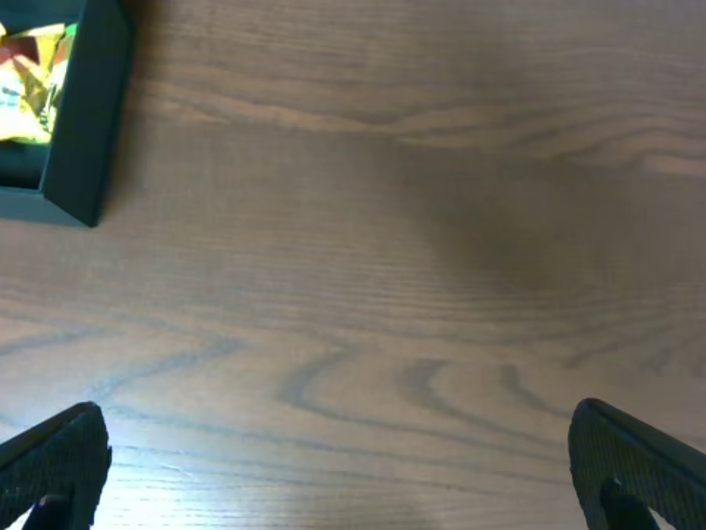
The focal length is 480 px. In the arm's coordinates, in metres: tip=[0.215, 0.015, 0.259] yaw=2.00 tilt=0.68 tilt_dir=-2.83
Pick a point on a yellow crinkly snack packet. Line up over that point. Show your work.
Yellow crinkly snack packet: pixel (13, 97)
Going straight down, the gripper lands at: (298, 398)
Error right in the image ≈ -0.212 m
Error up in the image ≈ 0.208 m
Image right, in the arm's axes = (cos(yaw), sin(yaw)) = (cos(2.00), sin(2.00)) = (-0.416, 0.909)
Image up, in the arm's axes = (-sin(yaw), cos(yaw)) = (-0.909, -0.416)
Move = error right * image right + error up * image up = -0.212 * (-0.416, 0.909) + 0.208 * (-0.909, -0.416) = (-0.101, -0.279) m
Target = tip + move = (0.215, 0.015) + (-0.101, -0.279) = (0.114, -0.264) m
Distance to move = sqrt((-0.101)^2 + (-0.279)^2) = 0.297 m
Lined up before the move (within 0.02 m)? 0.297 >= 0.02, so no
